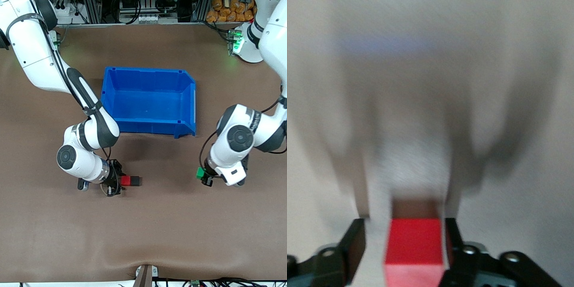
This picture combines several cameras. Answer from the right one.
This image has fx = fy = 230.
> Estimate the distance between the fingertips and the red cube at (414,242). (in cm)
About 2.6 cm.
